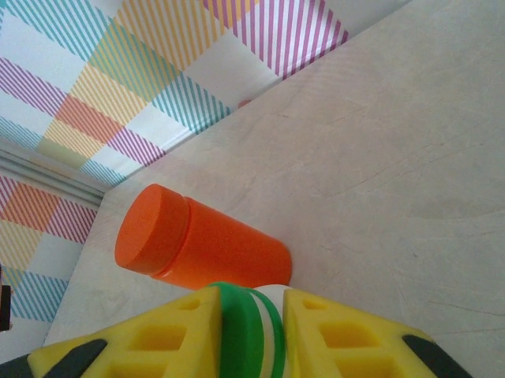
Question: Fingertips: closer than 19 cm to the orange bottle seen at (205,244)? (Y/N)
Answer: Y

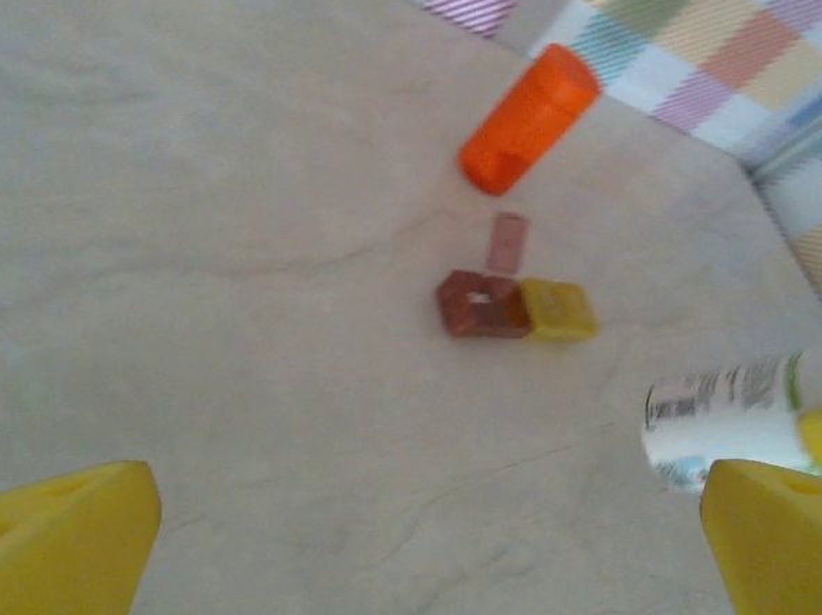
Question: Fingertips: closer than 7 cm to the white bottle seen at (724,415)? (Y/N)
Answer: N

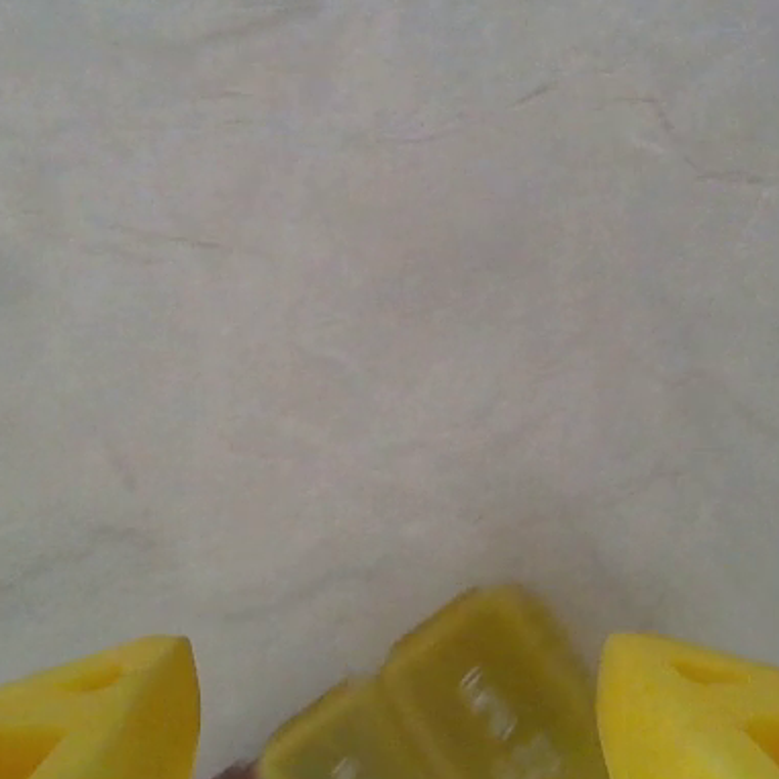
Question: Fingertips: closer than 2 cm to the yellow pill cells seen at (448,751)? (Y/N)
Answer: N

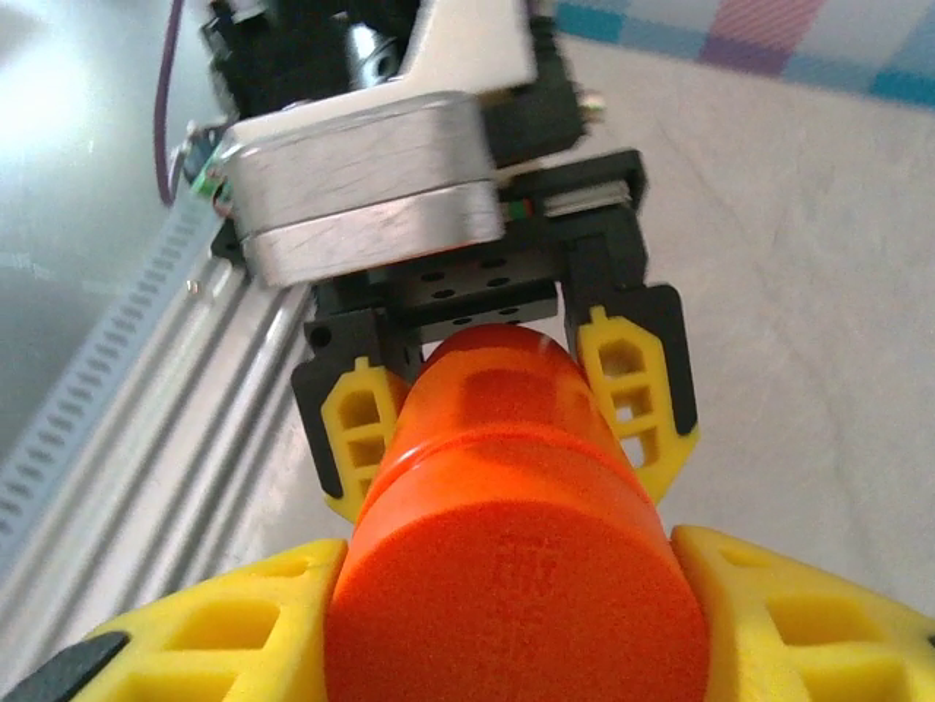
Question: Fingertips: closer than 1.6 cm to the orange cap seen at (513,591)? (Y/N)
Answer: N

